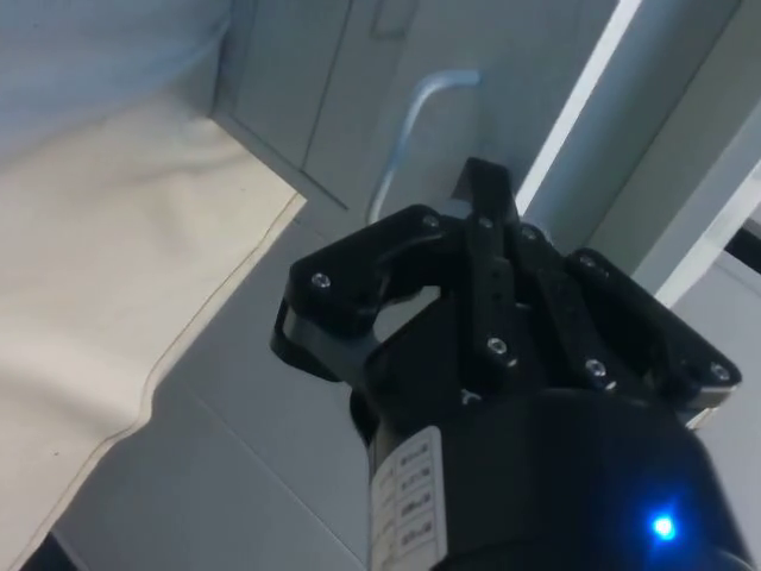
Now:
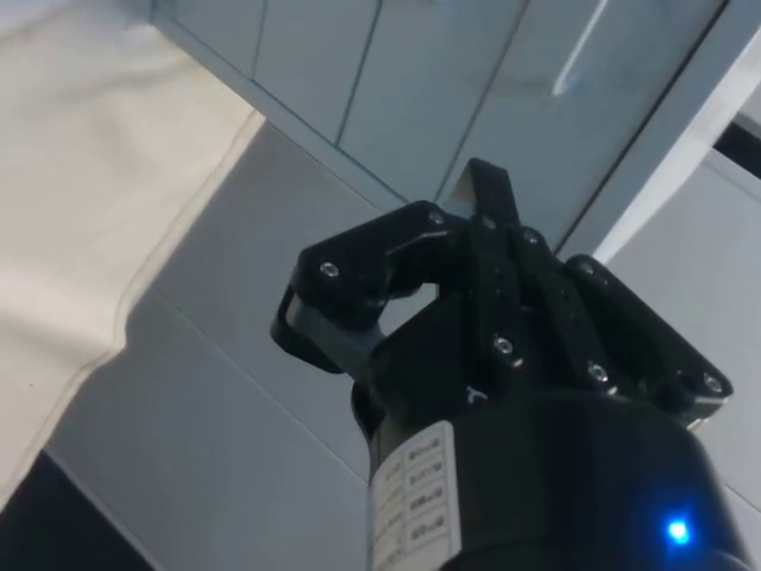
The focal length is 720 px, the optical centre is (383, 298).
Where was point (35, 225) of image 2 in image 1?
[83, 296]
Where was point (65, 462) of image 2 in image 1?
[67, 540]
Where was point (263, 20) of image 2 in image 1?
[316, 119]
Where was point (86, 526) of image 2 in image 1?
out of view
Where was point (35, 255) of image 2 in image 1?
[79, 325]
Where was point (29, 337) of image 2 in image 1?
[62, 404]
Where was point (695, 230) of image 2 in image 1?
[706, 331]
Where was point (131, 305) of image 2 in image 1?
[160, 377]
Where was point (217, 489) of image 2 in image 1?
out of view
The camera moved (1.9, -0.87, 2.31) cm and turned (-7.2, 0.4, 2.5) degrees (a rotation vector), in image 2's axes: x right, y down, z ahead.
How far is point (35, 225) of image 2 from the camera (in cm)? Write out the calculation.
Match in image 1: (83, 296)
Lens distortion: small
With the camera's turn undone = (83, 296) rotated by (7.2, -0.4, -2.5) degrees = (73, 218)
Disparity in x = 73 - 35 = 38 px
Pixels from centre = 73 - 383 = -310 px
Depth = (focal length · move right - pixels from centre · move ahead) / disparity = (720 · 1.9 - (-310) · 2.31) / 38 = (1368 - (-716.1)) / 38 = 2084.1 / 38 = 54.8 cm
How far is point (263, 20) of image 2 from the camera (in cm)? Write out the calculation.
Match in image 1: (316, 119)
Lens distortion: small
With the camera's turn undone = (316, 119) rotated by (7.2, -0.4, -2.5) degrees = (298, 23)
Disparity in x = 298 - 263 = 35 px
Pixels from centre = 298 - 383 = -85 px
Depth = (focal length · move right - pixels from centre · move ahead) / disparity = (720 · 1.9 - (-85) · 2.31) / 35 = (1368 - (-196.35)) / 35 = 1564.35 / 35 = 44.7 cm
